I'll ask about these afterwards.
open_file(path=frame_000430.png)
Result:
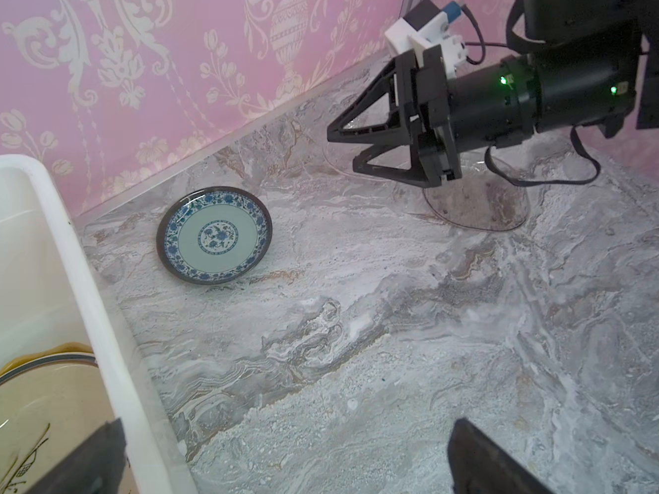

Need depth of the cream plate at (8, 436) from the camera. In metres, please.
Roughly 0.240 m.
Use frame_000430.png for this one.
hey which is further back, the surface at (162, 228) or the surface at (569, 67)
The surface at (162, 228) is deeper.
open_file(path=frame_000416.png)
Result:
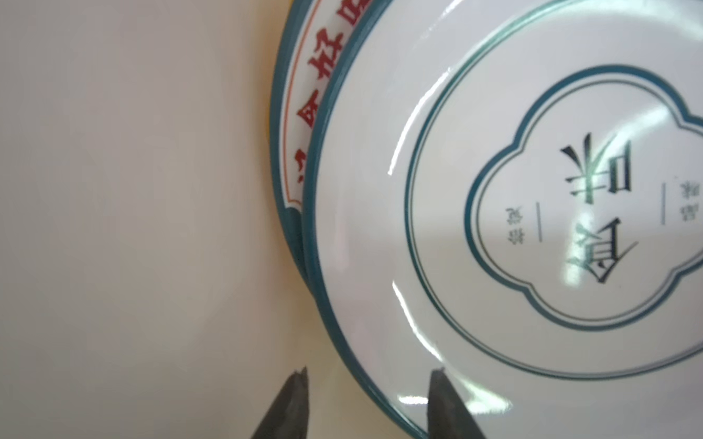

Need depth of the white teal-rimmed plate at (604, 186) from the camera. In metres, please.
That's 0.113 m.
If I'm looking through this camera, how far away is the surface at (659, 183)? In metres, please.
I'd estimate 0.109 m.
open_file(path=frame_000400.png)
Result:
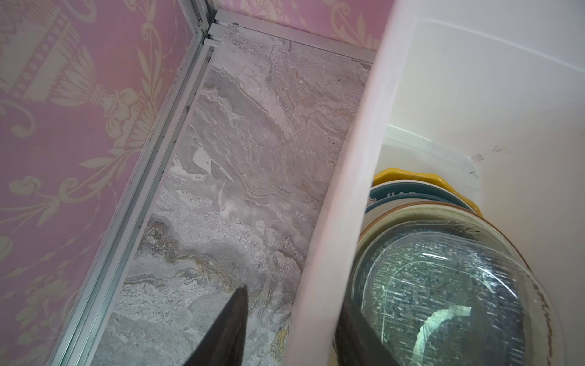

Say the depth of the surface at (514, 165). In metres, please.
It's roughly 0.234 m from the lens.
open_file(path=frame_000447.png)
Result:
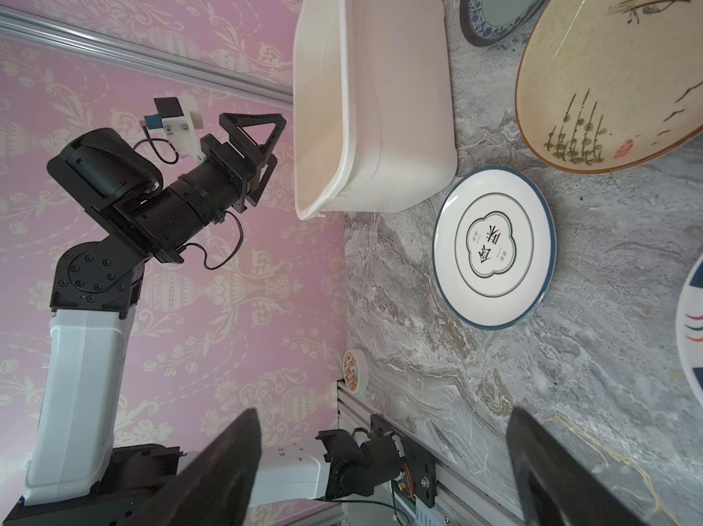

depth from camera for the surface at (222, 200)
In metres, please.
Its depth is about 0.380 m.
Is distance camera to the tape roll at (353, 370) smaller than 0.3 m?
Nope
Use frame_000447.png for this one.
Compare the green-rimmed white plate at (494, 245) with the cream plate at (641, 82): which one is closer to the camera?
It looks like the cream plate is nearer.
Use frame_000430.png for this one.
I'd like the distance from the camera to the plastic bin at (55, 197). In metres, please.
Roughly 0.231 m from the viewpoint.
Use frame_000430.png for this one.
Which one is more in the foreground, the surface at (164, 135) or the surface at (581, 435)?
Pretty sure it's the surface at (581, 435).
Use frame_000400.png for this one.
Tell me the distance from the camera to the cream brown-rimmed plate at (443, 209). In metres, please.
Estimated at 0.182 m.
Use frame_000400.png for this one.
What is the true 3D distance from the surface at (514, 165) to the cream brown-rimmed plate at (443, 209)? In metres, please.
Looks like 0.137 m.
